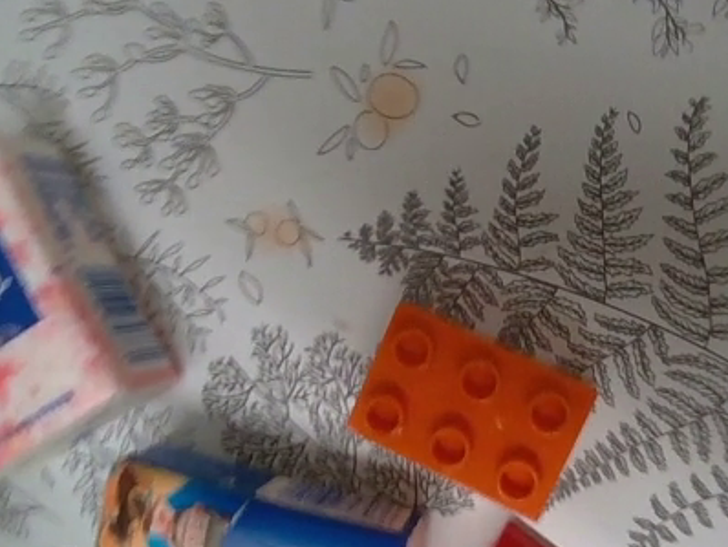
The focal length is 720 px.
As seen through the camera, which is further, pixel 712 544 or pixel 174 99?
pixel 174 99

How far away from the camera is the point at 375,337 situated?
0.180 meters

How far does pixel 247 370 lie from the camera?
7.48 inches

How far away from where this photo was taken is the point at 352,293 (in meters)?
0.182

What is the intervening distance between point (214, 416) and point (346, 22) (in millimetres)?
108

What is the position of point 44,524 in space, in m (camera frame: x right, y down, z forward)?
(-0.092, 0.072, 0.207)

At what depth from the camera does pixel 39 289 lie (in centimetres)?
17.5

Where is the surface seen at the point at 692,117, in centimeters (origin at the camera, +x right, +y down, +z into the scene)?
(7.5, -3.5, 16.0)

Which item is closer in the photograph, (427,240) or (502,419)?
(502,419)

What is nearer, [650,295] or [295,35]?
[650,295]

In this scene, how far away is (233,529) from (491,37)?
0.427 feet

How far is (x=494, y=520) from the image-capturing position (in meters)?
0.171

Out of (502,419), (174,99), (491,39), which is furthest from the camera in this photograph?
(174,99)

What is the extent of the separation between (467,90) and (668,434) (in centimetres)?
9.5

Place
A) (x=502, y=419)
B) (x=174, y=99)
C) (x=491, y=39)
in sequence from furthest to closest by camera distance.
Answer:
(x=174, y=99) > (x=491, y=39) > (x=502, y=419)

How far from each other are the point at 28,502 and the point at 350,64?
0.154 m

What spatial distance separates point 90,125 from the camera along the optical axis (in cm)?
20.4

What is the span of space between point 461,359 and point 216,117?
9.3 centimetres

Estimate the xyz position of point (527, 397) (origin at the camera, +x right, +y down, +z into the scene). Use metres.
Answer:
(0.035, 0.027, 0.150)

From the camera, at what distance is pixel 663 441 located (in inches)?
6.32

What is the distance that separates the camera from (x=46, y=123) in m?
0.208

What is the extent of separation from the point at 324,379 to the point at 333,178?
0.051 m

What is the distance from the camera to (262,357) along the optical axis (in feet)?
0.619
